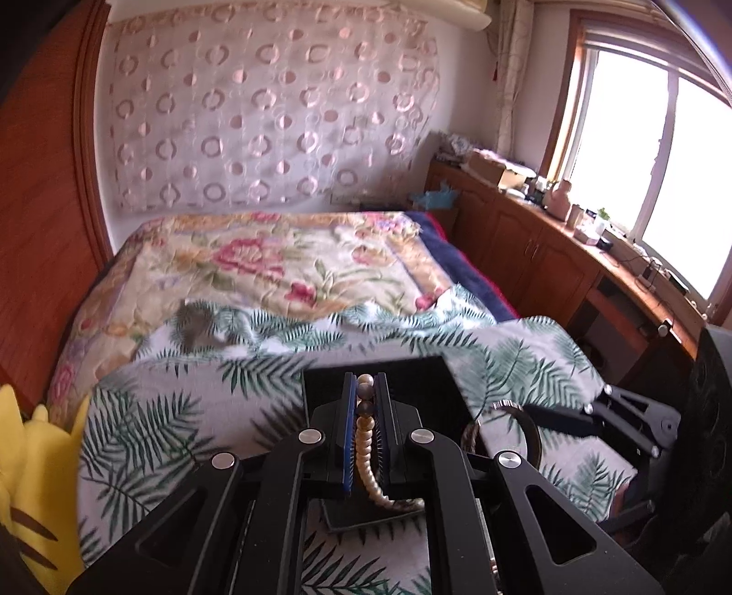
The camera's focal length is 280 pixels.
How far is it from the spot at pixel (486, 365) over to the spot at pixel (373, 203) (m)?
That's roughly 1.909 metres.
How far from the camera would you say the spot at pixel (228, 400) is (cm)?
Roughly 24.0 centimetres.
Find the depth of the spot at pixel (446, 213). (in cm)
It's roughly 175.0 centimetres from the lens.
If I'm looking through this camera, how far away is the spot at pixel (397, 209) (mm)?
The spot at pixel (397, 209) sits about 2004 millimetres away.
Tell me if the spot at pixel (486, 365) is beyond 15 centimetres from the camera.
yes
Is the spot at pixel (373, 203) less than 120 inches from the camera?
yes
